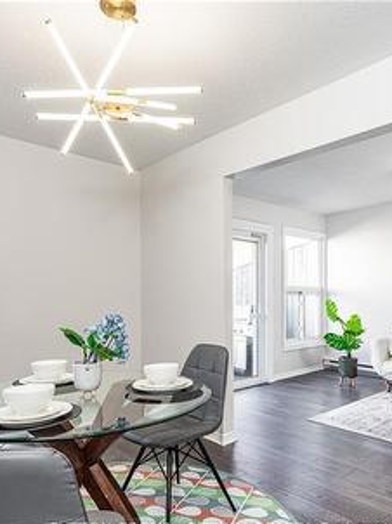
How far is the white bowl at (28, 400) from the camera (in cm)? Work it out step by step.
Endpoints: (3, 400), (54, 394)
True size ≈ 18.7 cm
Apparent size = √((54 − 3)² + (400 − 394)²) = 51 px
Focal length ≈ 390 px
Distance = focal length × true size ÷ apparent size = 390 × 18.7 ÷ 51 = 143.0 cm
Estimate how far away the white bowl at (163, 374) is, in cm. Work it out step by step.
Endpoints: (142, 373), (180, 371)
True size ≈ 18.2 cm
Apparent size = √((180 − 142)² + (373 − 371)²) = 38 px
Distance = focal length × true size ÷ apparent size = 390 × 18.2 ÷ 38 = 186.8 cm
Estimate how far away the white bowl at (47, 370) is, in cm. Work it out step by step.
Endpoints: (30, 369), (67, 369)
True size ≈ 18.5 cm
Apparent size = 67 − 30 = 37 px
Distance = focal length × true size ÷ apparent size = 390 × 18.5 ÷ 37 = 195.0 cm
